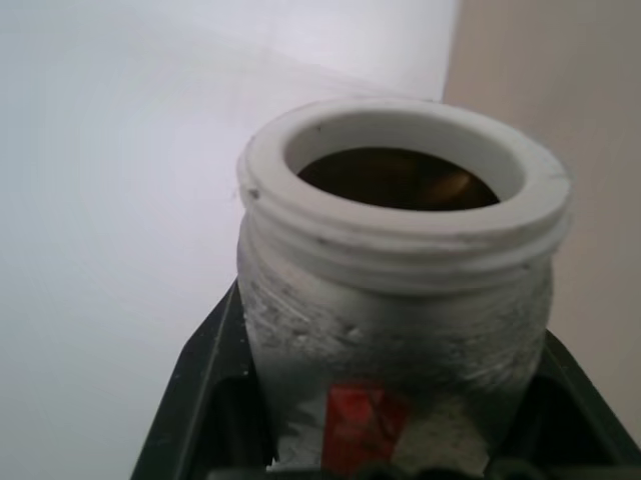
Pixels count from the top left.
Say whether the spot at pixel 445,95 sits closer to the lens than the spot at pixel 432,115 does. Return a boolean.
False
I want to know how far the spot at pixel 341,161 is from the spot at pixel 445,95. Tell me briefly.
Just about 65.9 centimetres.
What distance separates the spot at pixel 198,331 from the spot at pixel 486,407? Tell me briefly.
About 4.8 centimetres.
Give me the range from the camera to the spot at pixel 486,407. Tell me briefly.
Around 6.0 centimetres.
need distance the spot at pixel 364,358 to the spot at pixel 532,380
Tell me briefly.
Looks like 3.0 centimetres.
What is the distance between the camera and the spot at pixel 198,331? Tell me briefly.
6.8 centimetres or so.
